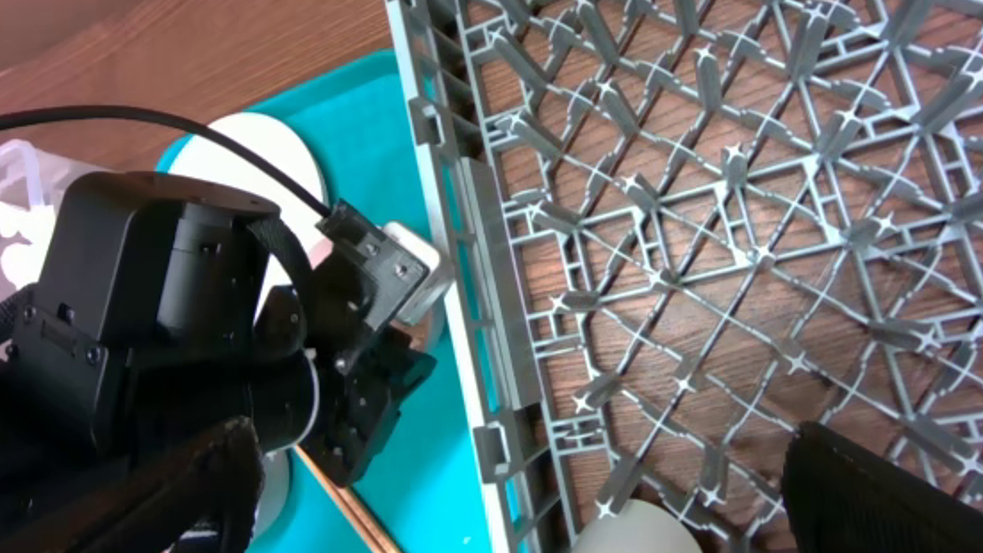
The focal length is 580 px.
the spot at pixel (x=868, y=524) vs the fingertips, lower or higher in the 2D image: lower
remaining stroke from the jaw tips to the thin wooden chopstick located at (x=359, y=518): 9.1 inches
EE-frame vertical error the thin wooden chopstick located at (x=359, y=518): down: 11.6 inches
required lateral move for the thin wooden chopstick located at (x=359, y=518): left
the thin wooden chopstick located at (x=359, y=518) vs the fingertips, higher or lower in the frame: lower
